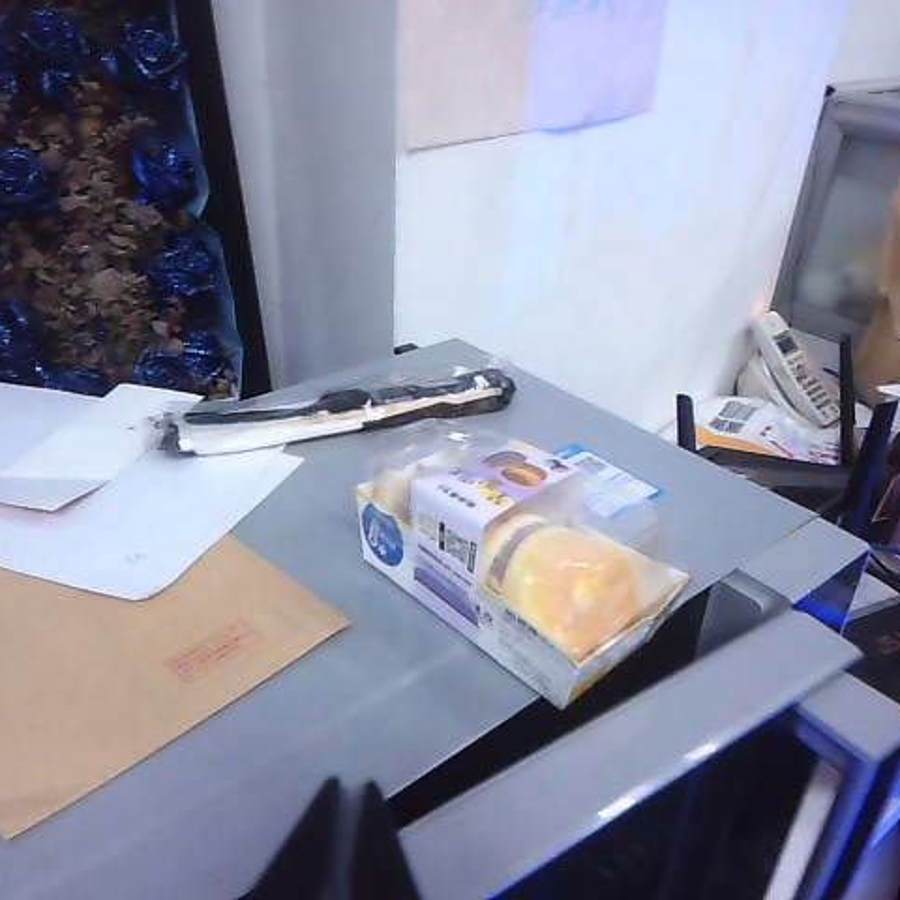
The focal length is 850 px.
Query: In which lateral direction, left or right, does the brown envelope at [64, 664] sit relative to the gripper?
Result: left
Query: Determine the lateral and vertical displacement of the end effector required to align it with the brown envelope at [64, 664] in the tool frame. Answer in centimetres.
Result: It's 13.5cm left and 15.2cm down in the gripper's frame.
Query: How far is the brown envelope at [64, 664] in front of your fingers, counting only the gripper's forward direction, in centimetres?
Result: The brown envelope at [64, 664]: 18.2cm.
